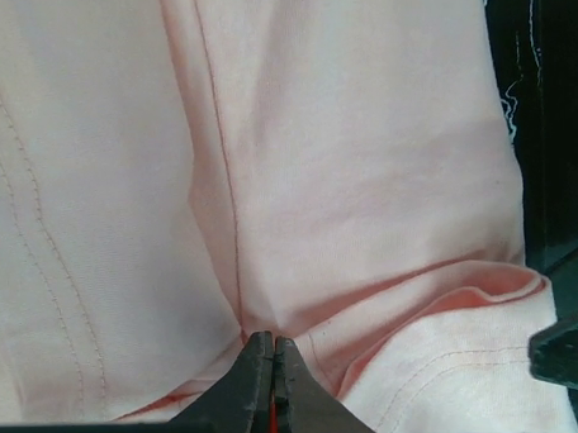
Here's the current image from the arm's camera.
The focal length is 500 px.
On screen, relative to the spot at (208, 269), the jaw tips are lower.
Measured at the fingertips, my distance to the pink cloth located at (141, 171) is 2.5 inches.
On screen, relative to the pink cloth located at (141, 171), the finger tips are lower.
